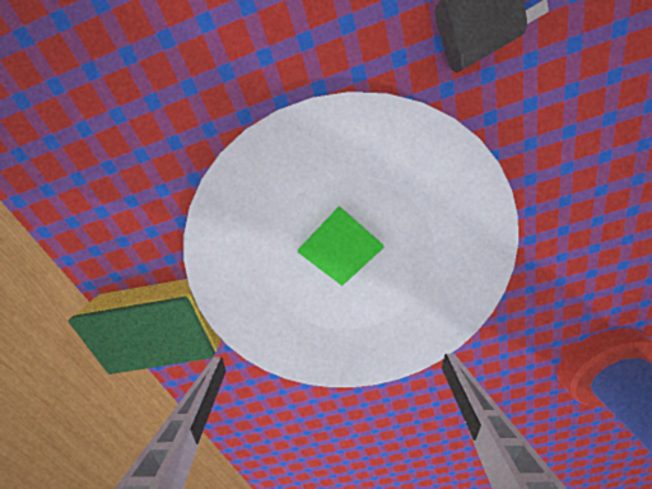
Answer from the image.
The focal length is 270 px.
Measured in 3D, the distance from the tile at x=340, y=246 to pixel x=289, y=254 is 41mm.
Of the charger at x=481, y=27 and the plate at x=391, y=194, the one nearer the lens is the charger.
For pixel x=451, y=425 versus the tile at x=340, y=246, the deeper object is pixel x=451, y=425.
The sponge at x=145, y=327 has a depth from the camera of 206mm.
